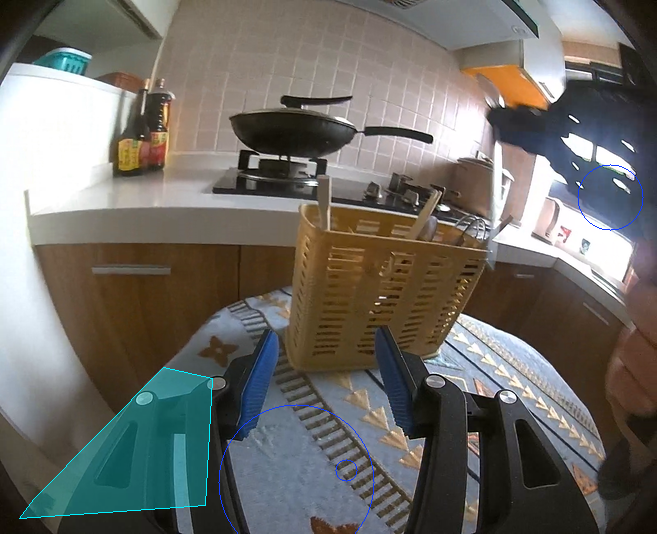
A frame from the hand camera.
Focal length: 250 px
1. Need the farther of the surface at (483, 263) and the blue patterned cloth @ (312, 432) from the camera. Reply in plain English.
Probably the surface at (483, 263).
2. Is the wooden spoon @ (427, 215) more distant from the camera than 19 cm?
yes
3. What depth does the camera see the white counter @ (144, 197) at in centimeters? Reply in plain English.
Close to 28.8 cm.
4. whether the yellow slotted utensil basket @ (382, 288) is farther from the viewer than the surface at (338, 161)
no
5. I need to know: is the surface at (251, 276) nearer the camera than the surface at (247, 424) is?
no
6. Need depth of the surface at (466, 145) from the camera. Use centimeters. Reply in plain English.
I'd estimate 98.0 cm.
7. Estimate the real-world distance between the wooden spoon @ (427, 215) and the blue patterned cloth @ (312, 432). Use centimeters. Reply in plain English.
It's about 22.8 cm.
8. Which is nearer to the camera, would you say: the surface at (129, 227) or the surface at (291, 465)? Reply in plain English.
Going with the surface at (291, 465).
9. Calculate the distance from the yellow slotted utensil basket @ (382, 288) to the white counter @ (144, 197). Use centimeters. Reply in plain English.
About 35.0 cm, straight-line.
